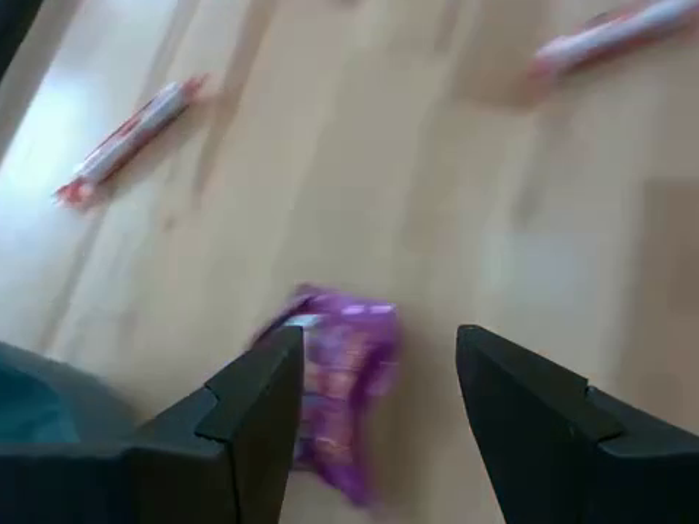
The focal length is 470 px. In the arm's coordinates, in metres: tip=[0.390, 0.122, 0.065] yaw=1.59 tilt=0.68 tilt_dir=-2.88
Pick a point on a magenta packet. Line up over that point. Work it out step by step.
Magenta packet: at (340, 386)
Spot straight below the gripper: (410, 375)
Error right in the picture ≈ -0.023 m
Error up in the picture ≈ -0.005 m
Picture right, in the arm's axes = (cos(yaw), sin(yaw)) = (cos(1.59), sin(1.59)) = (-0.019, 1.000)
Picture up, in the arm's axes = (-sin(yaw), cos(yaw)) = (-1.000, -0.019)
Move = error right * picture right + error up * picture up = -0.023 * (-0.019, 1.000) + (-0.005) * (-1.000, -0.019) = (0.005, -0.023) m
Goal = tip + move = (0.390, 0.122) + (0.005, -0.023) = (0.395, 0.099) m
Distance to move = sqrt(0.005^2 + (-0.023)^2) = 0.024 m
Lined up before the move (within 0.02 m)? 0.024 >= 0.02, so no
